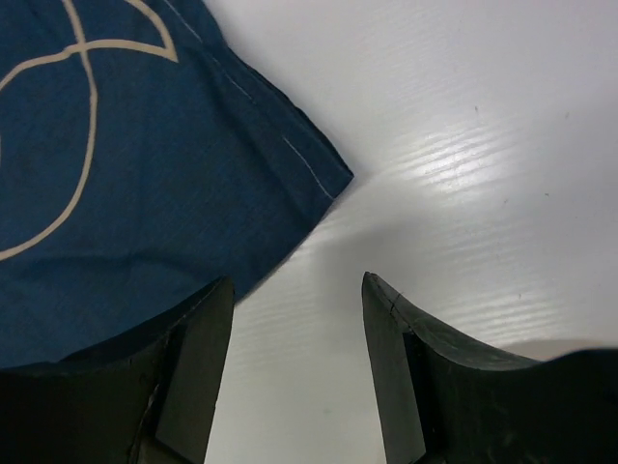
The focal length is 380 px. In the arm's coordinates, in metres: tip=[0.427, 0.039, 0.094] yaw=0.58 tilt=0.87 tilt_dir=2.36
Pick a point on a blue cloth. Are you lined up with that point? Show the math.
Blue cloth: at (161, 173)
Going straight down, the gripper lands at: (329, 266)
Gap right in the image ≈ -0.099 m
Gap up in the image ≈ 0.054 m
Image right, in the arm's axes = (cos(yaw), sin(yaw)) = (cos(0.58), sin(0.58)) = (0.836, 0.548)
Image up, in the arm's axes = (-sin(yaw), cos(yaw)) = (-0.548, 0.836)
Move = gap right * image right + gap up * image up = -0.099 * (0.836, 0.548) + 0.054 * (-0.548, 0.836) = (-0.112, -0.009) m
Goal = tip + move = (0.427, 0.039) + (-0.112, -0.009) = (0.315, 0.030) m
Distance to move = sqrt((-0.112)^2 + (-0.009)^2) = 0.112 m
Lined up (within 0.02 m)? 0.112 >= 0.02, so no
